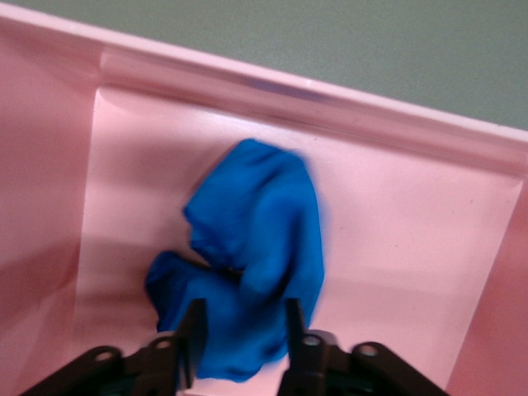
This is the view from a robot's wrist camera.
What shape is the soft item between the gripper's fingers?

It has an irregular, crumpled shape with rounded folds.

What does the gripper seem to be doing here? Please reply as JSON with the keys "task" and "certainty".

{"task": "picking up or dropping off a blue cloth in a pink bin", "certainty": "medium"}

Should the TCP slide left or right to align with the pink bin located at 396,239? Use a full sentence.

Compared with the jaws, the pink bin located at 396,239 is off to the right.

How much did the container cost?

I can't tell what the container cost from a photo.

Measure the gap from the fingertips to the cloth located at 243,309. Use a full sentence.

The cloth located at 243,309 sits 0.3 cm from the gripper's fingertips.

